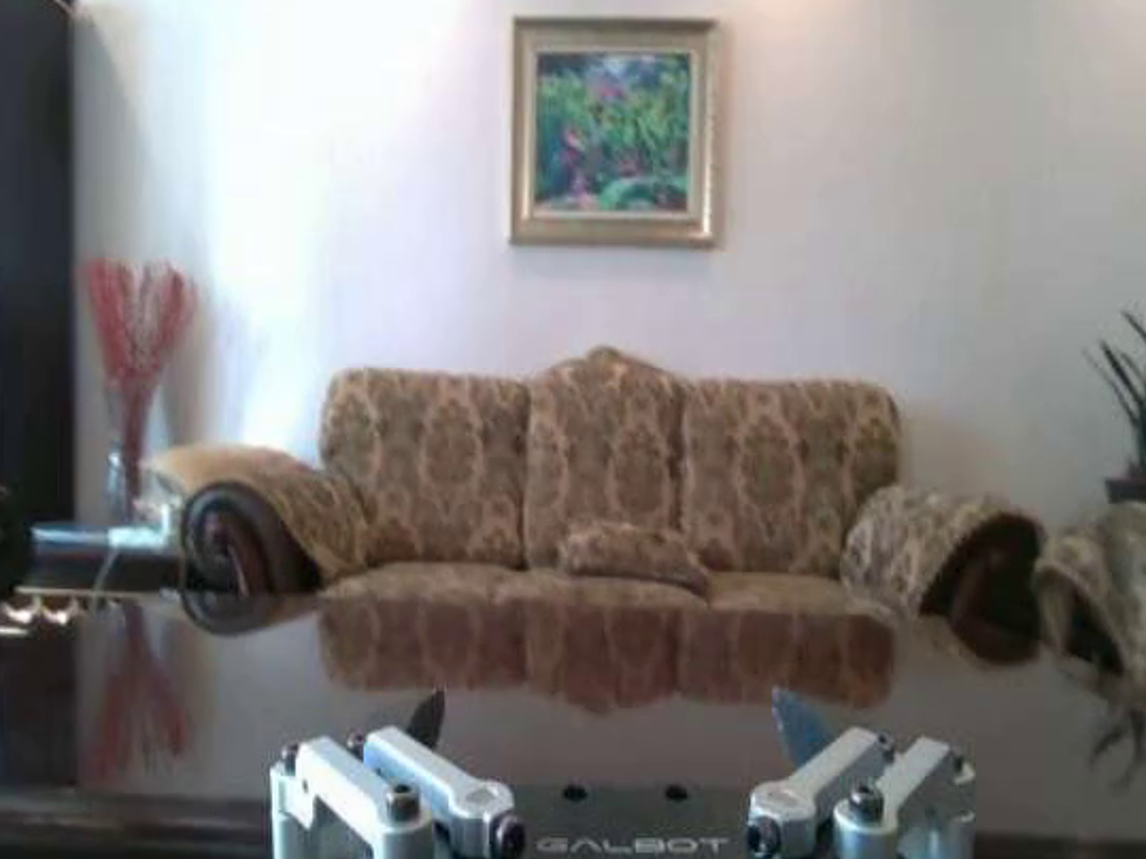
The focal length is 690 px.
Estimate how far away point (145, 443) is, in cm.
279.8
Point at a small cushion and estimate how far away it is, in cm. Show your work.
Pixel: (598, 549)
Edges: (562, 542), (703, 566)
Size in the image = √((703 − 562)² + (566 − 542)²) = 143 px
Actual size ≈ 40.4 cm
Depth = focal length × actual size ÷ size in the image = 690 × 40.4 ÷ 143 = 194.9 cm
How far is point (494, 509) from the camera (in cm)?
240.7
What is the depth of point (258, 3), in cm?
274.7
